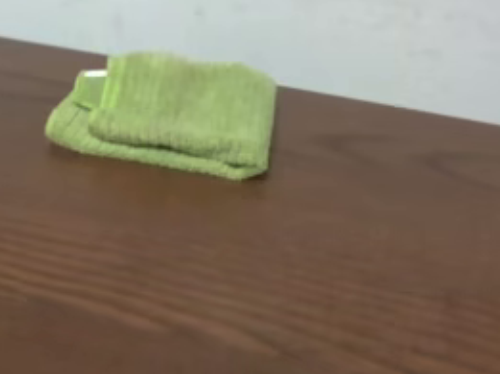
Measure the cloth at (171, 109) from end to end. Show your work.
Physical size ≈ 16.0 cm
Edges: (71, 92), (271, 127)
Size in pixels = sqrt((271 - 71)^2 + (127 - 92)^2) = 203 px
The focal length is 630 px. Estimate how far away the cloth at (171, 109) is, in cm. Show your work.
Distance from the camera = focal length * physical size / size in pixels = 630 * 16.0 / 203 = 49.7 cm
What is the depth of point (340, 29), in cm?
60.2
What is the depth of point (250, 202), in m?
0.444
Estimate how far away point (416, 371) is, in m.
0.328
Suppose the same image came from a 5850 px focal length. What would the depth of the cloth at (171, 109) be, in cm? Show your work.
Distance from the camera = focal length * physical size / size in pixels = 5850 * 16.0 / 203 = 461.1 cm
